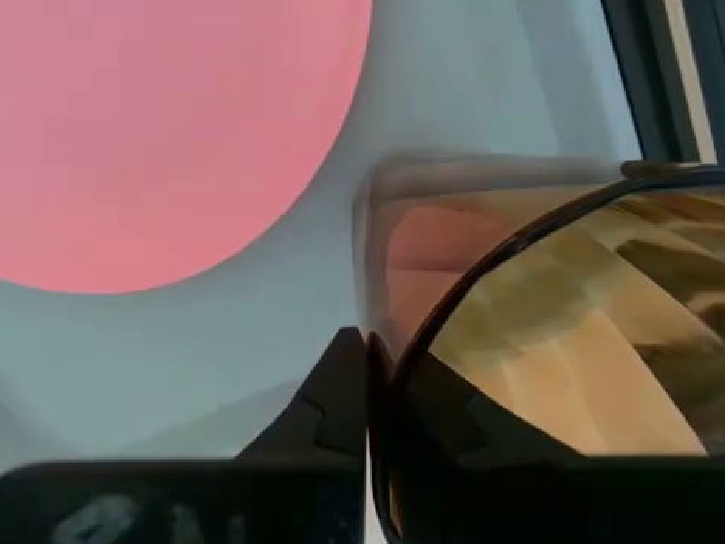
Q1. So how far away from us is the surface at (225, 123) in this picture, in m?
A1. 0.200 meters

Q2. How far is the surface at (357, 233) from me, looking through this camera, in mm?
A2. 224 millimeters

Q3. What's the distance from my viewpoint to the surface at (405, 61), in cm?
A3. 20.5 centimeters

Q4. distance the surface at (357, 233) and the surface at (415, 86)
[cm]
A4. 6.6 centimeters

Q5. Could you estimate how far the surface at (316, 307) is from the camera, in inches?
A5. 9.4 inches

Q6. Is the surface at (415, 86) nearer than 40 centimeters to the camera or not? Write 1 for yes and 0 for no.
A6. 1

